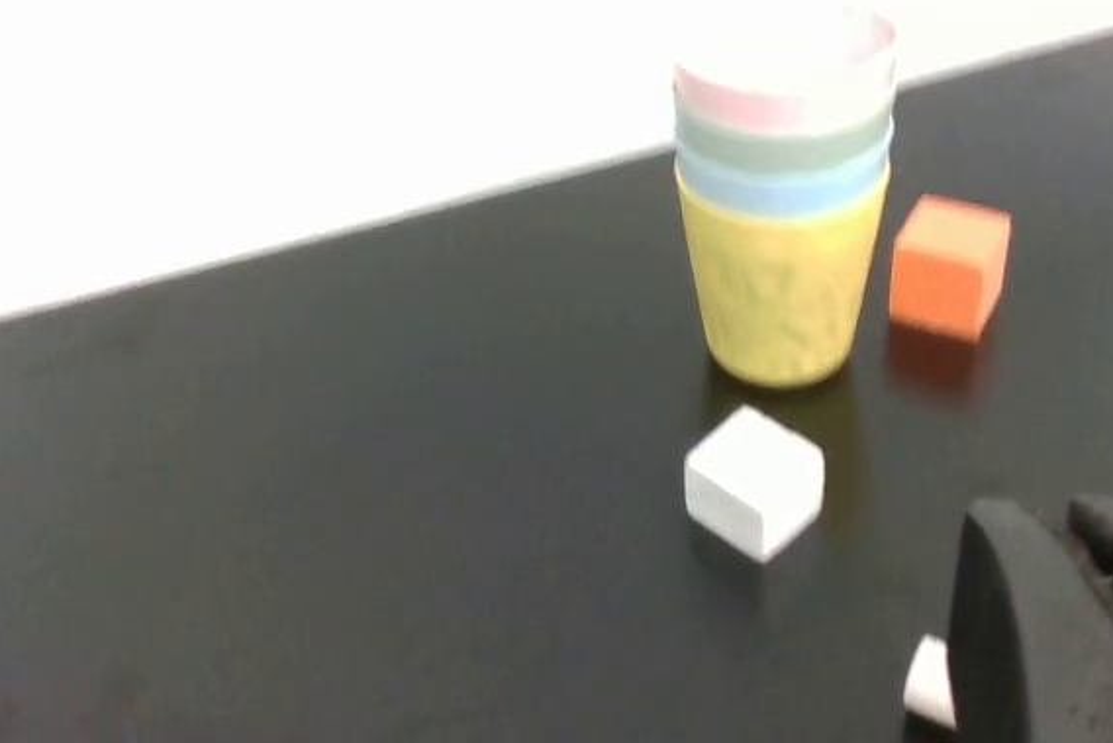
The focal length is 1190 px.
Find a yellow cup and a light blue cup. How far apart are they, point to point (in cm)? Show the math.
Yellow cup: pixel (780, 283), depth ≈ 45.6 cm
Light blue cup: pixel (763, 195), depth ≈ 43.0 cm
Gap across the image ≈ 3.4 cm
Depth gap = 45.6 − 43.0 = 2.6 cm
Total distance = √(gap across the image² + depth gap²) = √(3.4² + 2.6²) = 4.3 cm
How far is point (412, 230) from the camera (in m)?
0.633
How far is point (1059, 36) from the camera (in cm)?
77.0
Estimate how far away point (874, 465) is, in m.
0.460
